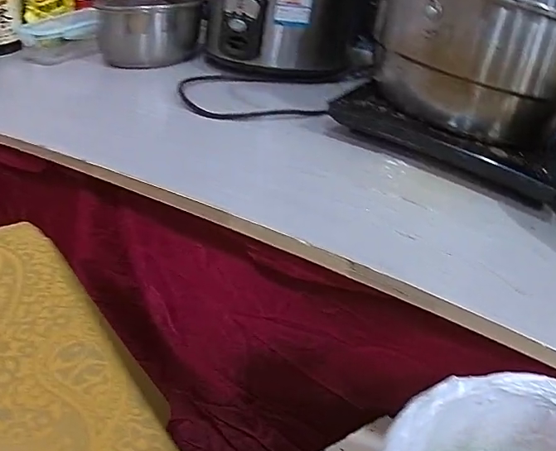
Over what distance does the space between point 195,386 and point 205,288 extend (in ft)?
0.727

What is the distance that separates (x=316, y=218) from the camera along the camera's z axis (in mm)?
448

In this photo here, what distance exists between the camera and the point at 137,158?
52.2cm

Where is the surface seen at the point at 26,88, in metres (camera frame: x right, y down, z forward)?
(-0.392, -0.230, 0.715)

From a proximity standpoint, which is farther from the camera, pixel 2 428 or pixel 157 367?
pixel 157 367

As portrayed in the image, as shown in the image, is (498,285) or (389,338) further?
(389,338)

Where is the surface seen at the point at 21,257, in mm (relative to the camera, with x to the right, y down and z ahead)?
(-234, 19, 426)

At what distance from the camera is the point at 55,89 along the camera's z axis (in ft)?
2.306

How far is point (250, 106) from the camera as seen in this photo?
66.0 cm

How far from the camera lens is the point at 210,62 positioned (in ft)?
2.649

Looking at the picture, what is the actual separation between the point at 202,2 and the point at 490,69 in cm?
48.0

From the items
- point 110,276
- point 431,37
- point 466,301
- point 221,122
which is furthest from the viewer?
point 110,276

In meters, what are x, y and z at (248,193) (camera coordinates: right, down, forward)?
(-0.028, -0.030, 0.474)

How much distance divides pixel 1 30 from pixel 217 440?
35.30 inches

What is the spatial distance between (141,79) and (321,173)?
0.376m

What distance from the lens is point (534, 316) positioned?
1.213 ft

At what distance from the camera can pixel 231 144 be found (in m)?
0.560

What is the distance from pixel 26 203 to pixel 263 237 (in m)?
0.473

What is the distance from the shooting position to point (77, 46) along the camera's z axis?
0.834m

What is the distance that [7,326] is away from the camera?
1.165ft

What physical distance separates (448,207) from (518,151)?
127 mm

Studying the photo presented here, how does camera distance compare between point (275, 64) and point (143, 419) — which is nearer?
point (143, 419)

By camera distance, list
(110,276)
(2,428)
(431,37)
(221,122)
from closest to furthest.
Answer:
1. (2,428)
2. (431,37)
3. (221,122)
4. (110,276)
